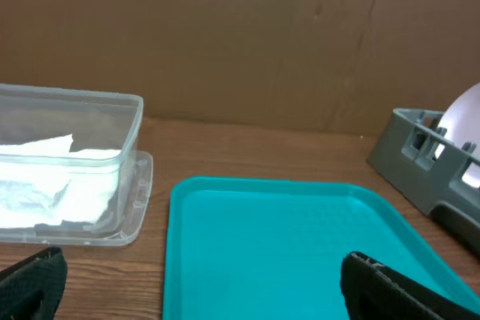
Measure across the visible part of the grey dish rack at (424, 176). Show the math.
True size ≈ 10.0 cm
Opposite edges: (420, 210), (471, 155)
Size in the image = sqrt((471 - 420)^2 + (210 - 155)^2) = 75 px
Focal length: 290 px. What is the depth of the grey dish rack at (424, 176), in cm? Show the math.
Distance = focal length * true size / size in the image = 290 * 10.0 / 75 = 38.7 cm
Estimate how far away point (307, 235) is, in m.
0.350
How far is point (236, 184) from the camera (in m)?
0.406
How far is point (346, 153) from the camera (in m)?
0.560
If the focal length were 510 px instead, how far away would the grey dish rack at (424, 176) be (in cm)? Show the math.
Distance = focal length * true size / size in the image = 510 * 10.0 / 75 = 68.0 cm
